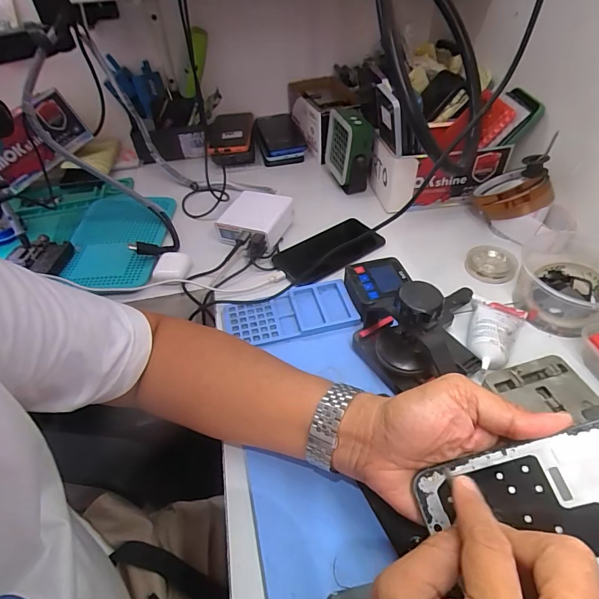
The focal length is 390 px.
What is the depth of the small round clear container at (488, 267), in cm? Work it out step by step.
Opposite edges: (464, 264), (518, 264)
Physical size ~ 7.0 cm
Apparent size = 518 - 464 = 54 px
Depth = focal length * physical size / apparent size = 390 * 7.0 / 54 = 50.6 cm
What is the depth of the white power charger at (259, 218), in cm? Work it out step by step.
Opposite edges: (215, 222), (291, 222)
Physical size ~ 11.3 cm
Apparent size = 291 - 215 = 76 px
Depth = focal length * physical size / apparent size = 390 * 11.3 / 76 = 58.0 cm
